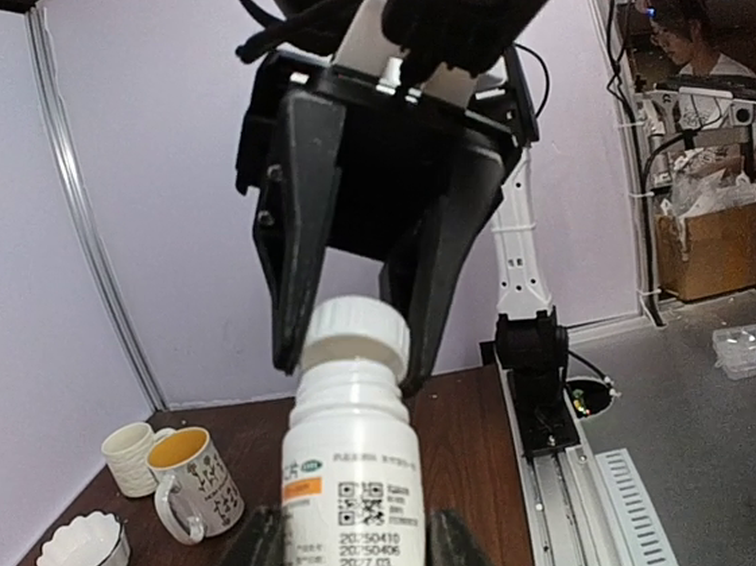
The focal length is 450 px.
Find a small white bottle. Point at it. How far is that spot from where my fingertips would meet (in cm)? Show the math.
Where the fingertips would meet: at (355, 531), depth ≈ 9.3 cm
Small white bottle: at (352, 475), depth ≈ 8.5 cm
Forward = object depth - fingertip depth = 8.5 - 9.3 = -0.8 cm
Right of the fingertips ≈ -0.1 cm
Down from the fingertips ≈ -1.8 cm
Straight-line distance = √(forward² + right² + down²) = √((-0.8)² + (-0.1)² + (-1.8)²) = 2.0 cm
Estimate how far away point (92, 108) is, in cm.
77.2
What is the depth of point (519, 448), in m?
0.51
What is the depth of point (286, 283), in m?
0.11
